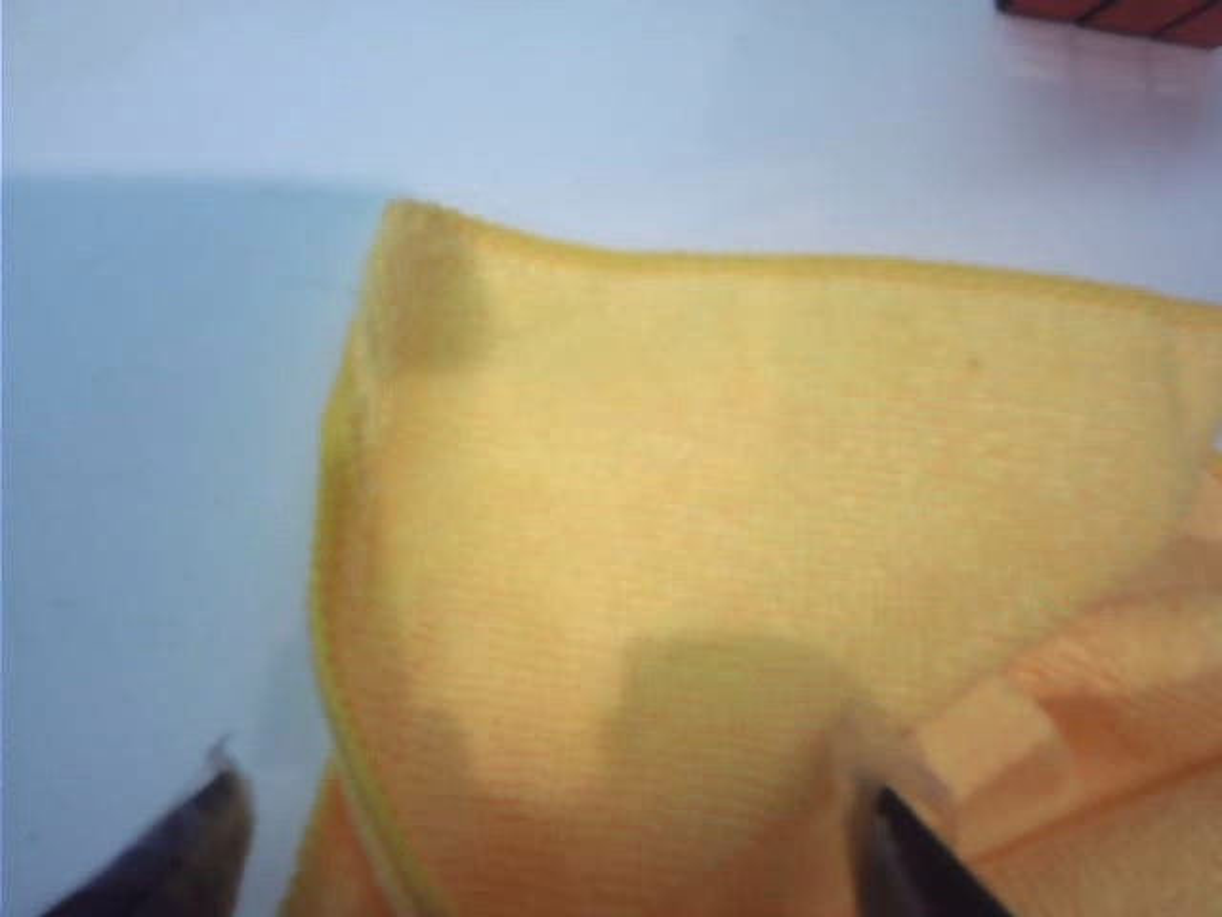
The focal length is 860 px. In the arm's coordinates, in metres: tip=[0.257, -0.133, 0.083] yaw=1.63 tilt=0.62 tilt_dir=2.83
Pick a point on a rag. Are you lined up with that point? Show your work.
Rag: pixel (766, 535)
Going straight down, the gripper lands at: (510, 741)
Error right in the picture: about 0.038 m
Error up in the picture: about 0.029 m
Picture right, in the arm's axes = (cos(yaw), sin(yaw)) = (cos(1.63), sin(1.63)) = (-0.059, 0.998)
Picture up, in the arm's axes = (-sin(yaw), cos(yaw)) = (-0.998, -0.059)
Move = error right * picture right + error up * picture up = 0.038 * (-0.059, 0.998) + 0.029 * (-0.998, -0.059) = (-0.031, 0.036) m
Target = tip + move = (0.257, -0.133) + (-0.031, 0.036) = (0.226, -0.097) m
Distance to move = sqrt((-0.031)^2 + 0.036^2) = 0.048 m
Lined up (within 0.02 m)? 0.048 >= 0.02, so no
